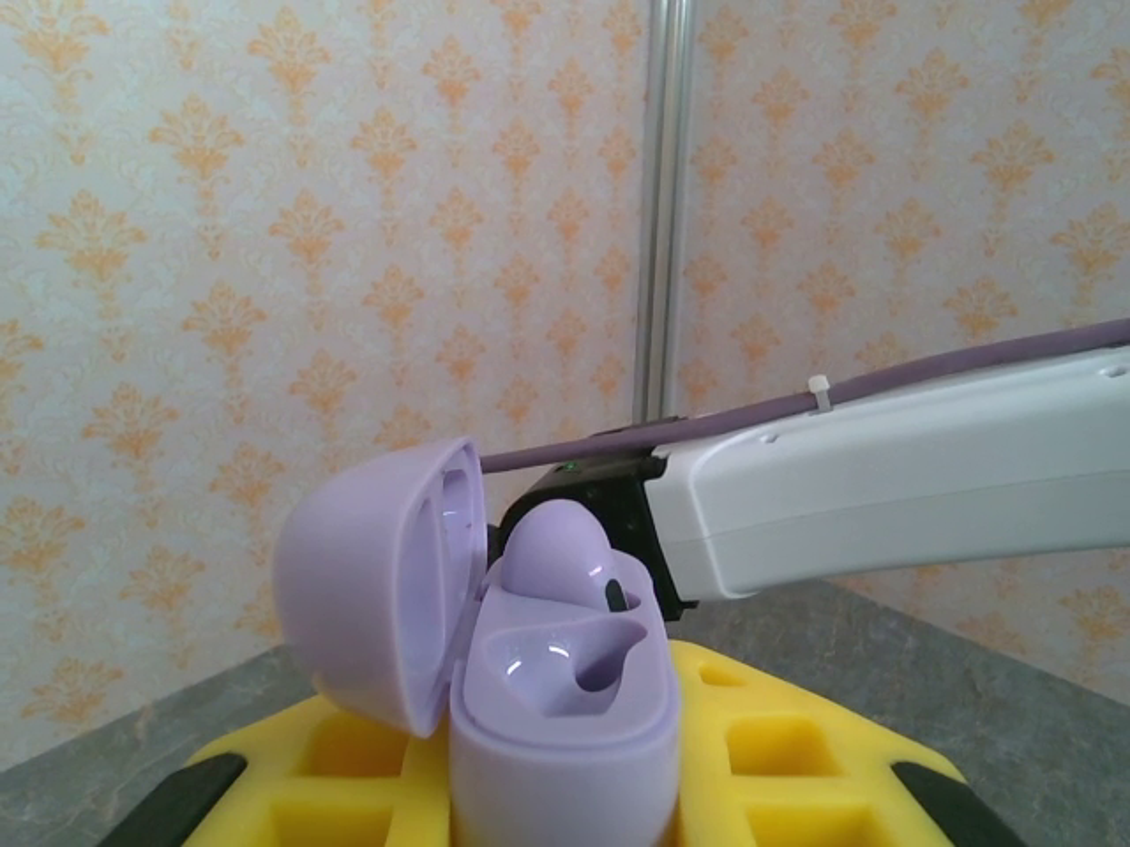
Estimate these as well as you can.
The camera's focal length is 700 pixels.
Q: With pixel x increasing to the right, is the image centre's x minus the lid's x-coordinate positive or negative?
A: positive
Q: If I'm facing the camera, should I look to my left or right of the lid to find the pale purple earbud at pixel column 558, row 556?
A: left
